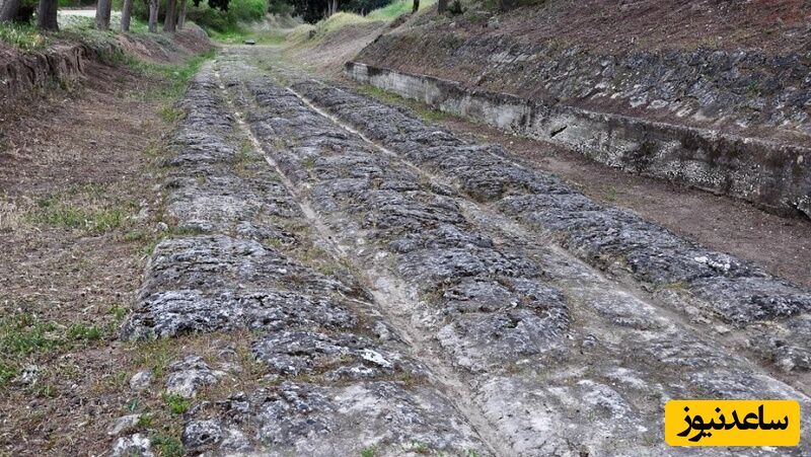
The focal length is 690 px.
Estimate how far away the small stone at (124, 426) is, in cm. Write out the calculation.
Edges: (108, 431), (141, 415)
Real span ~ 20.1 cm
Span in the image = sqrt((141 - 108)**2 + (431 - 415)**2) = 37 px
Distance = focal length * real span / span in the image = 690 * 20.1 / 37 = 374.8 cm
